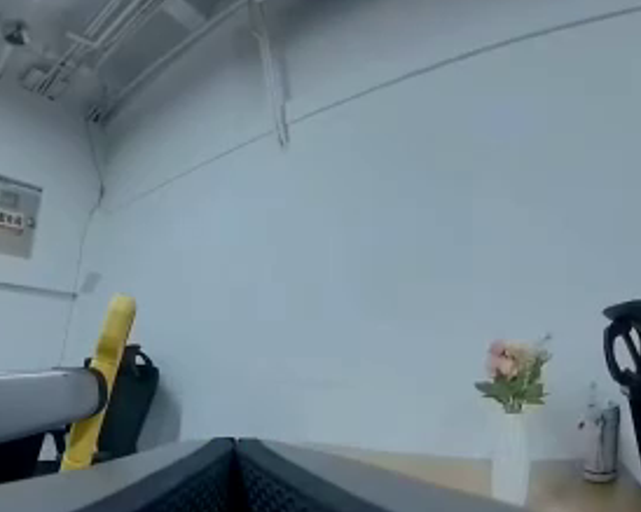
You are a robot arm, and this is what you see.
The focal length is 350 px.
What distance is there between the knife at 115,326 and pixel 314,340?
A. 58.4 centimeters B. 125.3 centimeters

B

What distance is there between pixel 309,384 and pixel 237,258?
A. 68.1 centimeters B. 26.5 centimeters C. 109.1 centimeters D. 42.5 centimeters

A

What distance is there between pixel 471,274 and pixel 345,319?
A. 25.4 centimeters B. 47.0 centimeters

B

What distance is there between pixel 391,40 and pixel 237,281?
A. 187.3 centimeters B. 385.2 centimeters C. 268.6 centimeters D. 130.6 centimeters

D

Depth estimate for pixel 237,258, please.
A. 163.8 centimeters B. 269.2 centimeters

A

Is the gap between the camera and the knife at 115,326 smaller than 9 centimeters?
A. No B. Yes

A

